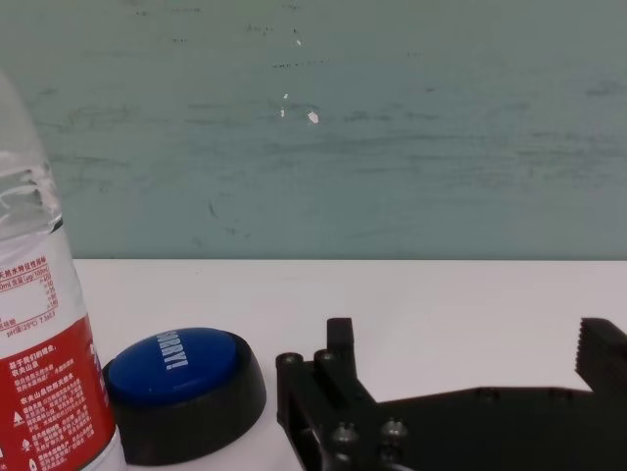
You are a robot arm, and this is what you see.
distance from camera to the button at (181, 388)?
28.0 centimetres or so.
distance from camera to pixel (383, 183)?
48.9 centimetres or so.
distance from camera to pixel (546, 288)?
42.3 centimetres or so.
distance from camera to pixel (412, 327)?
38.8 centimetres or so.
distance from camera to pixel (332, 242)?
52.0 centimetres or so.
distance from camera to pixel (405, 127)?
46.8 centimetres or so.
